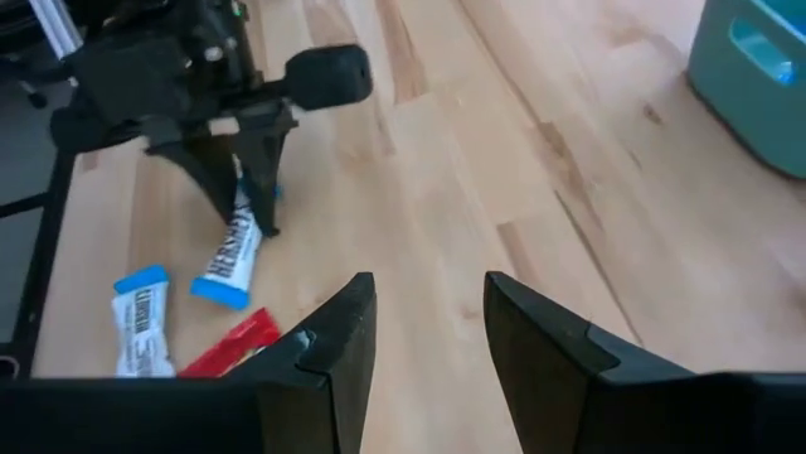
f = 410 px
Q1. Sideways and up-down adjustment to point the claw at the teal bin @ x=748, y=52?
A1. 17.6 cm right / 6.6 cm up

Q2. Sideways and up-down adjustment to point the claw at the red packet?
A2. 9.8 cm left / 9.2 cm down

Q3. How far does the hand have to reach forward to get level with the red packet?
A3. 11.3 cm

